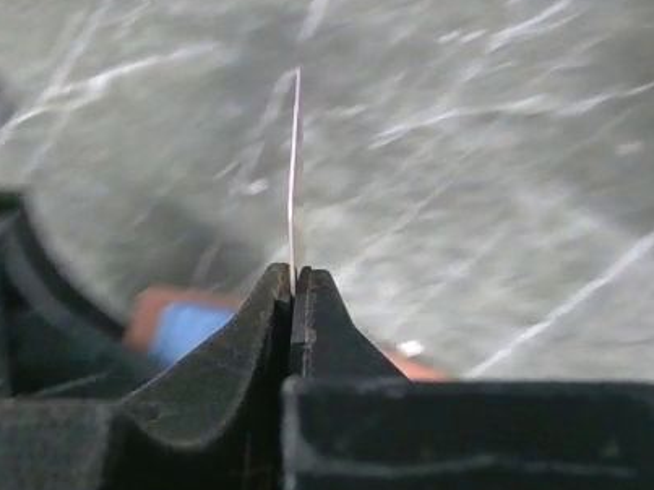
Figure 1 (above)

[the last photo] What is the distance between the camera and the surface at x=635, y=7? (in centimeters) 28.7
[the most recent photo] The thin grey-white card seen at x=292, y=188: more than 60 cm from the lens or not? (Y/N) N
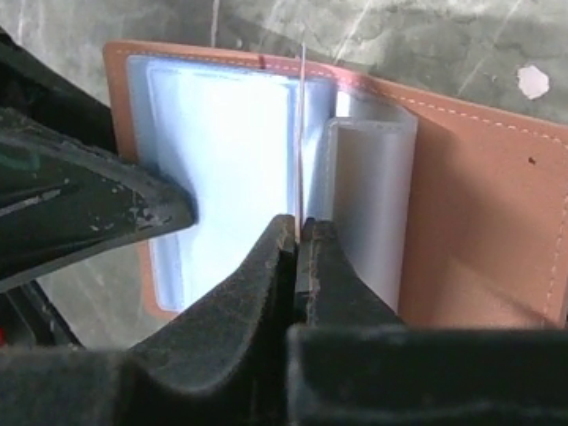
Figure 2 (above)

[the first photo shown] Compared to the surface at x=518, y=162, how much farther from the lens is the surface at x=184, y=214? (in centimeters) 7.2
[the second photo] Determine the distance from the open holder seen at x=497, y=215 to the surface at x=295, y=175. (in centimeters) 5.9
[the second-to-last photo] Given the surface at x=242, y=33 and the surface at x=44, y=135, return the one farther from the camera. surface at x=44, y=135
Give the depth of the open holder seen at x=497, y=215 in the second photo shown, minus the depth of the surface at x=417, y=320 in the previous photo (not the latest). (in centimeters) -18.5
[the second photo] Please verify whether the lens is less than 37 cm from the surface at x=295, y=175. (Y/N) Y
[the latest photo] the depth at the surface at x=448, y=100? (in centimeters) 15.0
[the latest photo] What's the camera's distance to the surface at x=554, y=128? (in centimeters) 13.0
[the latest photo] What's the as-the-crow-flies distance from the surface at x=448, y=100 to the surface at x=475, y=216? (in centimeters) 2.7
